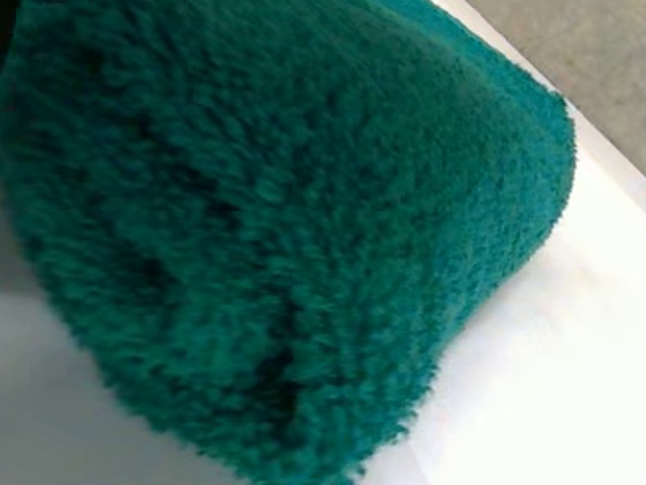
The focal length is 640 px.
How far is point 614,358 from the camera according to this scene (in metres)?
0.24

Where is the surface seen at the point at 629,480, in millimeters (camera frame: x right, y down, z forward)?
(84, 65, 184)

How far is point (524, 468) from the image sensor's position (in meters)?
0.16

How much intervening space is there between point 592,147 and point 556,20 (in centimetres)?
22.5

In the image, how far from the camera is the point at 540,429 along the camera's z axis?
0.18m

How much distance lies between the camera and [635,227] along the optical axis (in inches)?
16.35

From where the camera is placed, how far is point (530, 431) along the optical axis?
0.575 feet

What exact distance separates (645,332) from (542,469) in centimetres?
13.7

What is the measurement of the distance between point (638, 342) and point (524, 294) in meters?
0.07

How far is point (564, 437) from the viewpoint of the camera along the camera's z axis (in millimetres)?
180

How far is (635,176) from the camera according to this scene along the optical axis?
1.937ft

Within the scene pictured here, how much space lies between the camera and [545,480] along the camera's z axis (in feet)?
0.53

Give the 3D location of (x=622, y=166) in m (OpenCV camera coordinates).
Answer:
(0.272, -0.070, 0.583)

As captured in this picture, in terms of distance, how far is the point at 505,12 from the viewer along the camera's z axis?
765mm

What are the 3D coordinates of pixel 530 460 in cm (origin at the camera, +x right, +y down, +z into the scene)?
(5.1, 5.4, 16.5)
